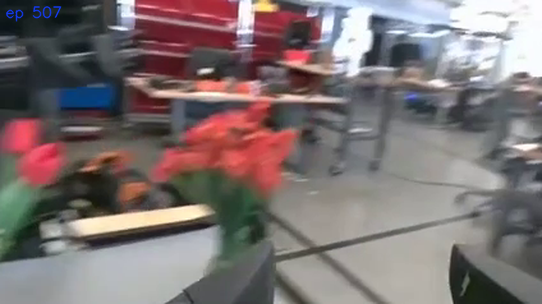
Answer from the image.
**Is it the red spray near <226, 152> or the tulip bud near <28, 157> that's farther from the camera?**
The red spray.

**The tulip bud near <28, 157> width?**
~43 millimeters.

